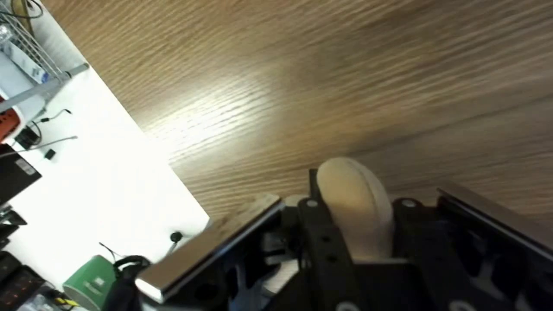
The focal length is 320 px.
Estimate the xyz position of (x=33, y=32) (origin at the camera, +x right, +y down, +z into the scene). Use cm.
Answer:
(-85.5, -43.5, 111.4)

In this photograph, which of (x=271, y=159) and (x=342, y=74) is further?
(x=271, y=159)

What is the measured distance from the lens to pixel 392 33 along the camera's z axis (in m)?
0.155

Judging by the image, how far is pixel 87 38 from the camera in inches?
9.10

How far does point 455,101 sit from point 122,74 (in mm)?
224

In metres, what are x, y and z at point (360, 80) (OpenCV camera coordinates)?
(0.046, -0.042, 0.174)

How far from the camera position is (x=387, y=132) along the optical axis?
0.608 feet

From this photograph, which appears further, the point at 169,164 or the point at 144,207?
the point at 144,207

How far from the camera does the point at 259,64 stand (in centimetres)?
19.2

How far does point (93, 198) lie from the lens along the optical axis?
66.11 inches

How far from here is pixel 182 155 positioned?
26.8 cm

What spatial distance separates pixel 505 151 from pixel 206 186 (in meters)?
0.217

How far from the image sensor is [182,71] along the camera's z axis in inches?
8.55

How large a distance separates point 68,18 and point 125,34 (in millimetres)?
49

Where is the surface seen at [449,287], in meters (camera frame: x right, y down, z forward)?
(0.042, 0.032, 0.077)

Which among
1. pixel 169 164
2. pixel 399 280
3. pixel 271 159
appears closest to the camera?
pixel 399 280

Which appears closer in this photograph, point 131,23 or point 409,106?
point 409,106

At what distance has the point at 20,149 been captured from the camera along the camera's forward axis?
149.6cm

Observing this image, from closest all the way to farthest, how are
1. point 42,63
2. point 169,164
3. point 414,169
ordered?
point 414,169
point 169,164
point 42,63

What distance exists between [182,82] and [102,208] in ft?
5.761

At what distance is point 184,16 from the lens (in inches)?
7.57

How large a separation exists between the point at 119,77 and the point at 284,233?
0.634 feet

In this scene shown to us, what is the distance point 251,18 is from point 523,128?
0.152 metres
